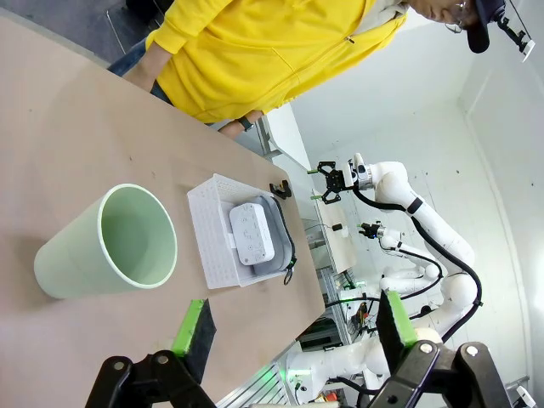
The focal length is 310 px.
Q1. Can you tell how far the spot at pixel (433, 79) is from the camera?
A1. Roughly 270 cm from the viewpoint.

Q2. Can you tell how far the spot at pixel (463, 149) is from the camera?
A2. Roughly 314 cm from the viewpoint.

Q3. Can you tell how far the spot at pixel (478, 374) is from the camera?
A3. Roughly 7 cm from the viewpoint.

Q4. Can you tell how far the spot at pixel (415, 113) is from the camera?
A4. Roughly 333 cm from the viewpoint.

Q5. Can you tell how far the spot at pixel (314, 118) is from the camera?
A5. Roughly 310 cm from the viewpoint.

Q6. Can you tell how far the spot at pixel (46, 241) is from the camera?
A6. Roughly 29 cm from the viewpoint.

